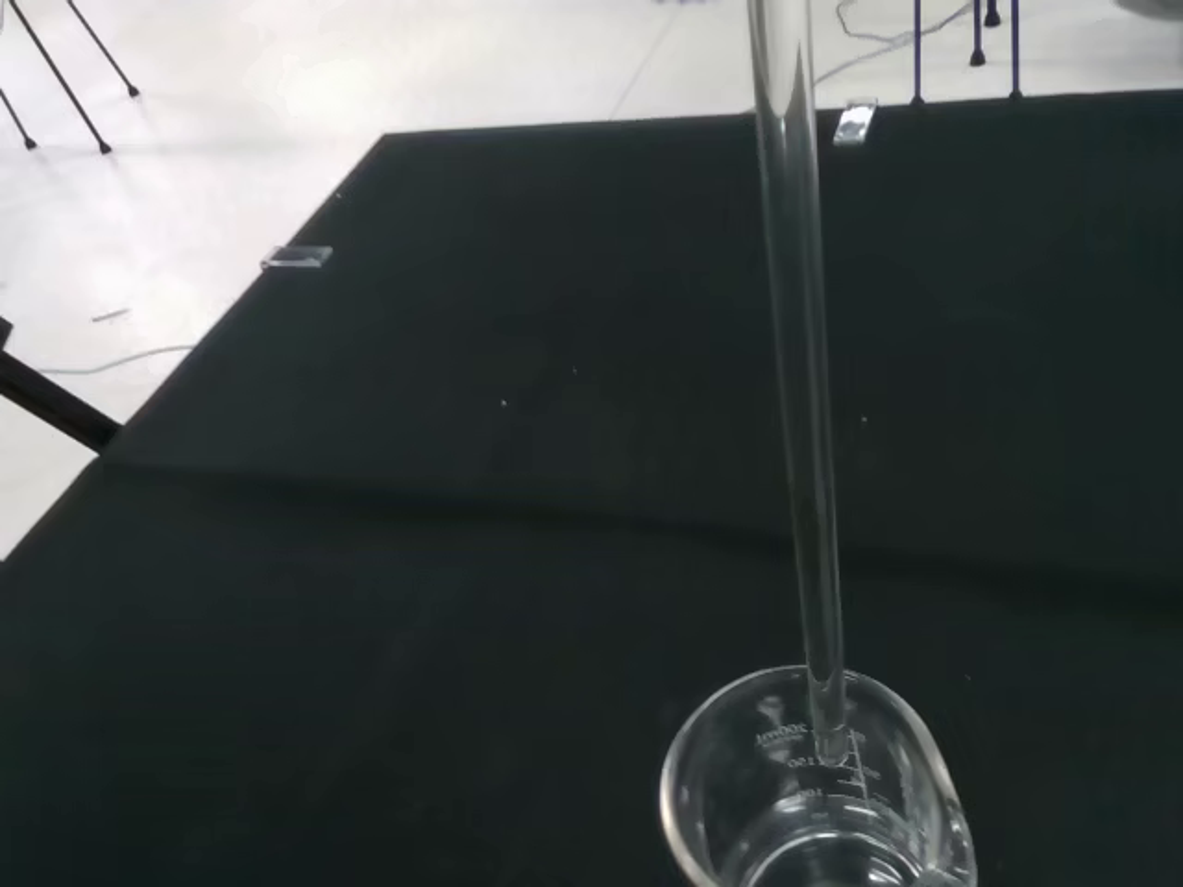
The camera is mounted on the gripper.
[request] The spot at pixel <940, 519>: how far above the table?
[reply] ~0.0 cm.
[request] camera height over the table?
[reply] ~34.8 cm.
